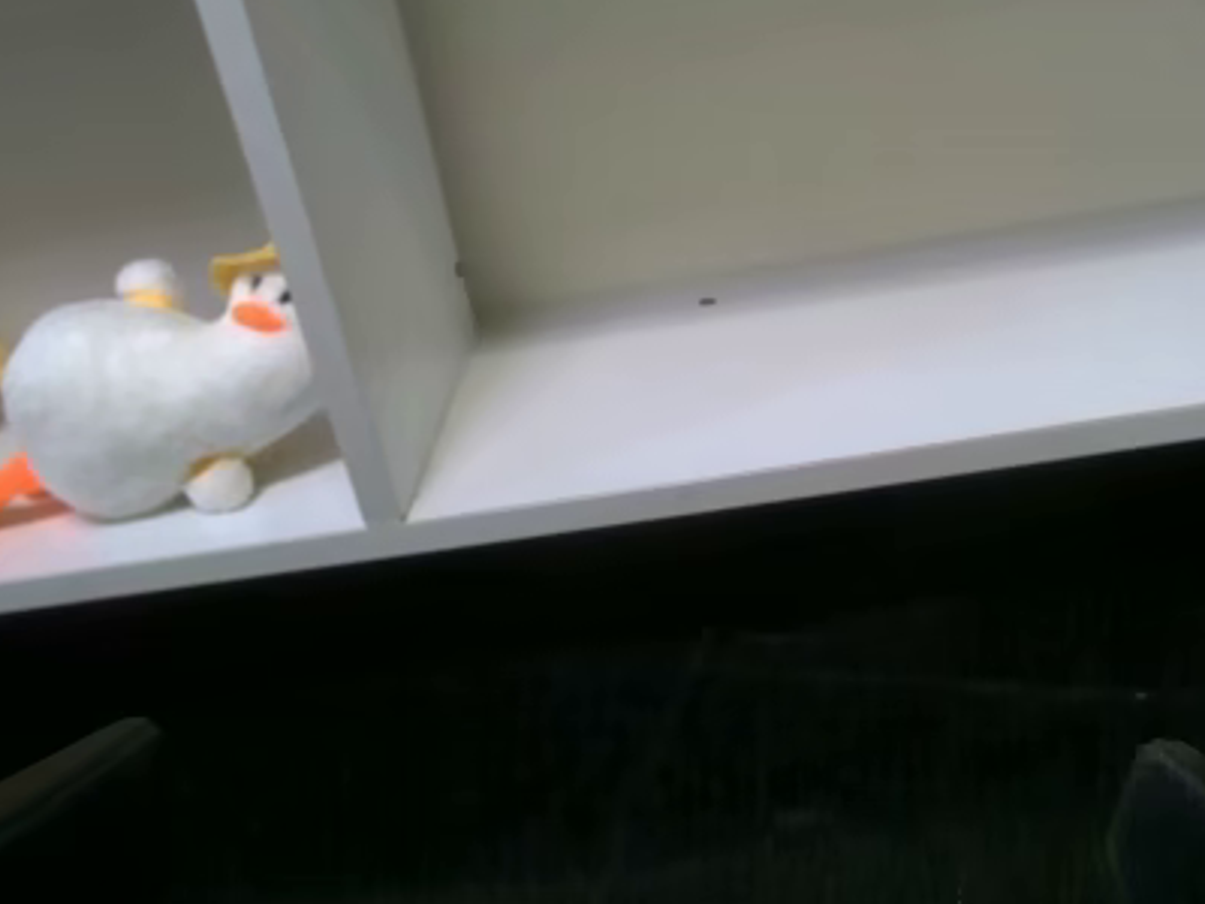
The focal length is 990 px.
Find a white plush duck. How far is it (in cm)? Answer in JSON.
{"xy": [155, 393], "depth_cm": 32.4}
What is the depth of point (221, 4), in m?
0.251
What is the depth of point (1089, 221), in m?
0.465
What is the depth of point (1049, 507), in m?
0.411
